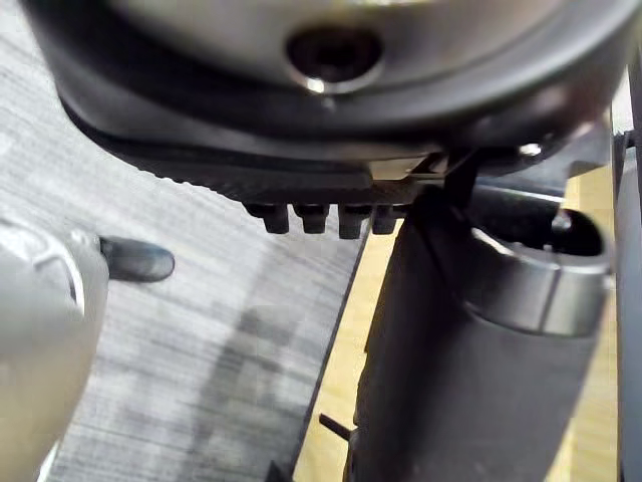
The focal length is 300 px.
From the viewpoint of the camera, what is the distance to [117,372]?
0.494 m

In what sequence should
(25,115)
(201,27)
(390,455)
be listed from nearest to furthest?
(201,27)
(390,455)
(25,115)

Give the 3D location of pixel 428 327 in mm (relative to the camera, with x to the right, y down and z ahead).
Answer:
(17, 13, 55)

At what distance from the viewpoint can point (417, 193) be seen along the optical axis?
0.241 feet

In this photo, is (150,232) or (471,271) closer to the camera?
(471,271)

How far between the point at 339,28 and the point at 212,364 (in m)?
0.623

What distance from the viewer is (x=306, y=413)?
66.0 cm

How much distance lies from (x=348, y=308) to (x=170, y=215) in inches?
14.94

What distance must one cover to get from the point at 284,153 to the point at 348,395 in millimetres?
522

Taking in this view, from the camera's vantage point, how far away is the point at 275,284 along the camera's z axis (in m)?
0.643

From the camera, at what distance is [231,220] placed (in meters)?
0.604

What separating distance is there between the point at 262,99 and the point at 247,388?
64.3 centimetres

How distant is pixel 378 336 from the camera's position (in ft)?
0.244

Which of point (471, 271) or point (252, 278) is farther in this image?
point (252, 278)

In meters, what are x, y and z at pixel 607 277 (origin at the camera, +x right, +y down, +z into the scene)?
(0.041, 0.003, 0.045)

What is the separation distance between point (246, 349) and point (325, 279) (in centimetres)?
23.1

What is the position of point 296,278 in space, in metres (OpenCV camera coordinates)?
(-0.086, 0.048, 0.669)

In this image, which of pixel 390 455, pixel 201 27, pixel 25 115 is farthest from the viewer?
pixel 25 115

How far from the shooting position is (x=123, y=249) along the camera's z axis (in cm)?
47.1

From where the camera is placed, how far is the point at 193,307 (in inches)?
21.92

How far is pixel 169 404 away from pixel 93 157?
44.0cm

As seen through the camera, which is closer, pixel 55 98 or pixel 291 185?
pixel 291 185

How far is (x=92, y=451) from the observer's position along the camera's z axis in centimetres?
47.0
